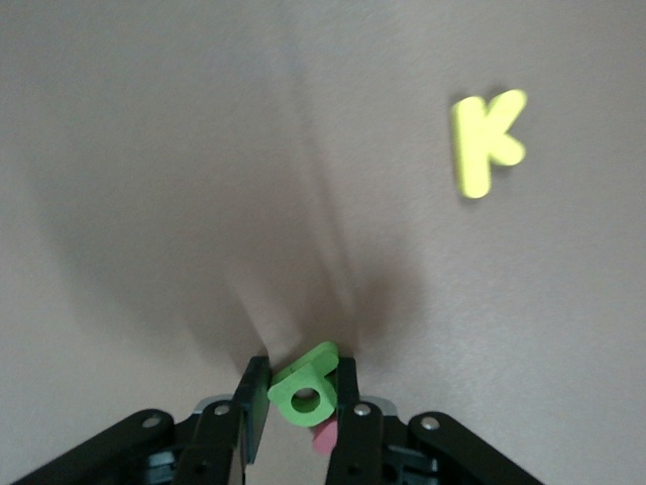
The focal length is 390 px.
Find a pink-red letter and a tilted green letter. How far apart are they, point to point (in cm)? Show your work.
Pink-red letter: at (323, 438), depth ≈ 15.3 cm
Tilted green letter: at (304, 388), depth ≈ 15.6 cm
Gap across the image ≈ 2.0 cm
Depth gap = 15.6 - 15.3 = 0.3 cm
Distance = sqrt(gap across the image^2 + depth gap^2) = sqrt(2.0^2 + 0.3^2) = 2.0 cm
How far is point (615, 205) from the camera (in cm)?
13.9
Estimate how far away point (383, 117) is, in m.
0.136
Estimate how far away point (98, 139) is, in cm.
14.1
